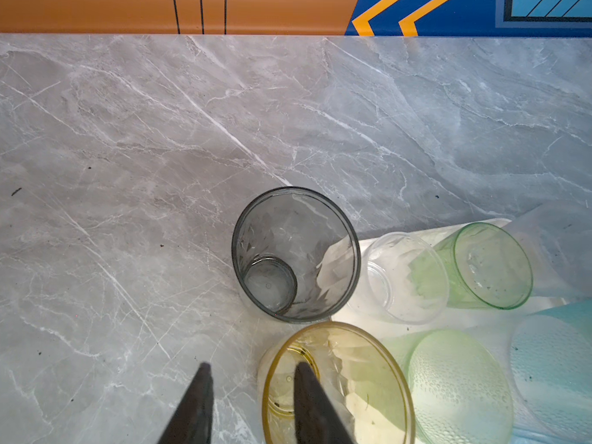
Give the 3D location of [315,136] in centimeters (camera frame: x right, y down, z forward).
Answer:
(2.3, -10.9, 39.6)

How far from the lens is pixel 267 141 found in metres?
0.376

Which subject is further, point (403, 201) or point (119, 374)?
point (403, 201)

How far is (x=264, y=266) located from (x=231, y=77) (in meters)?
0.256

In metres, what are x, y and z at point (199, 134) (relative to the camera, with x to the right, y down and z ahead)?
(-0.125, -0.106, 0.357)

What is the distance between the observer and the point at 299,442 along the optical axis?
3.37 inches

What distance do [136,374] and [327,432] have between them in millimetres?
262

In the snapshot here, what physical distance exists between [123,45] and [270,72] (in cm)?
21.3

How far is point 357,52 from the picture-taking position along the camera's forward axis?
0.468 meters

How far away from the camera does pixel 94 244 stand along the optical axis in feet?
0.932

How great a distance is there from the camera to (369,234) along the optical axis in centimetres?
36.4

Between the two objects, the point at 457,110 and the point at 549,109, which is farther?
the point at 549,109

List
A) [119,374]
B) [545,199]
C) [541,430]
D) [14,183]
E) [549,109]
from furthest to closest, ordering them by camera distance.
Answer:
1. [549,109]
2. [545,199]
3. [14,183]
4. [119,374]
5. [541,430]

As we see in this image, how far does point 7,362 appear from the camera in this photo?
0.234m

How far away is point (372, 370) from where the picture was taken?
178mm

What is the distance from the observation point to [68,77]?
34.0cm

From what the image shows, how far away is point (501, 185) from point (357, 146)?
0.201m

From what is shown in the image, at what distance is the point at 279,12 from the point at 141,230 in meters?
0.372

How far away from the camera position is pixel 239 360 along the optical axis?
284 millimetres

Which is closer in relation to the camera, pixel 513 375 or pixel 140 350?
pixel 513 375

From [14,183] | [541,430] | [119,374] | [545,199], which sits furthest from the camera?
[545,199]

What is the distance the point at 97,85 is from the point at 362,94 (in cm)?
36.8

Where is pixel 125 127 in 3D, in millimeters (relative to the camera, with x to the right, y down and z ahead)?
(-215, -111, 337)
